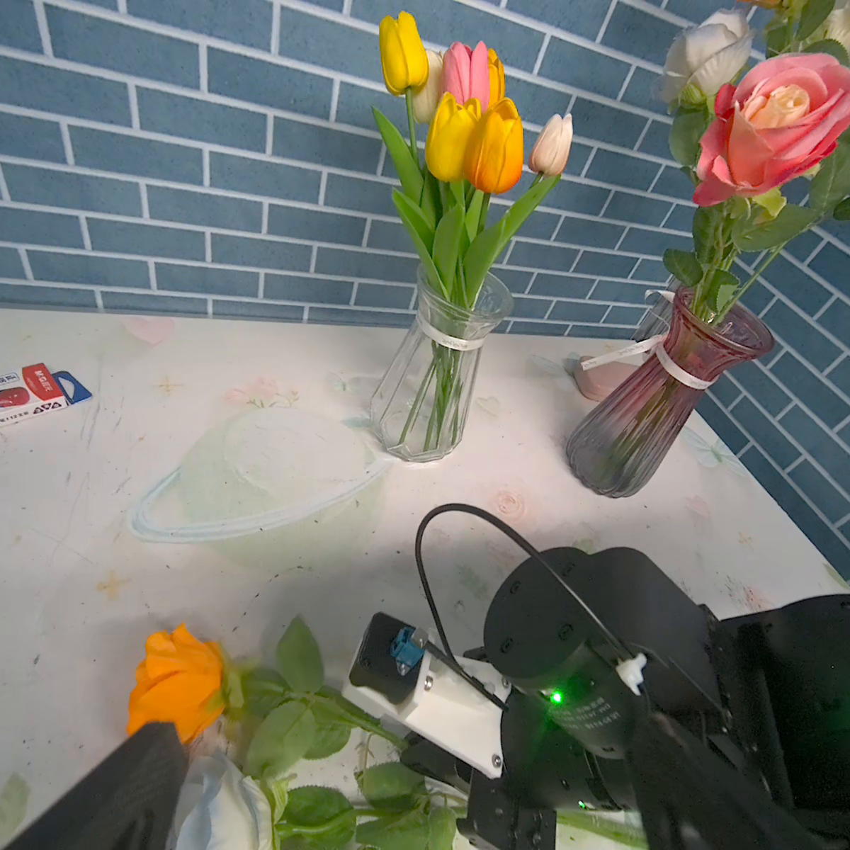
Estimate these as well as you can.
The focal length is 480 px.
What is the up/down distance the TCP must travel in the tool frame to align with the white rose at (217, 806), in meters? Just the number. Positive means up.
-0.192
How far is the orange rose at (178, 684) from my fingertips, in meters? Just the number.
0.241
does the tool need to go right to center on the white rose at (217, 806)
Answer yes or no.
No.
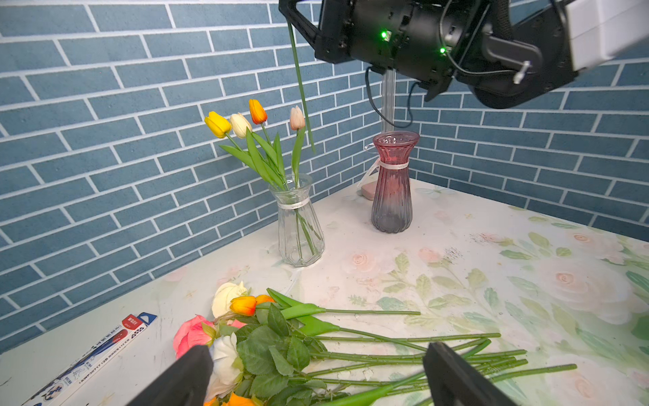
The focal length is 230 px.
How far is the orange tulip from my fingertips, in meters? Just the number.
0.323
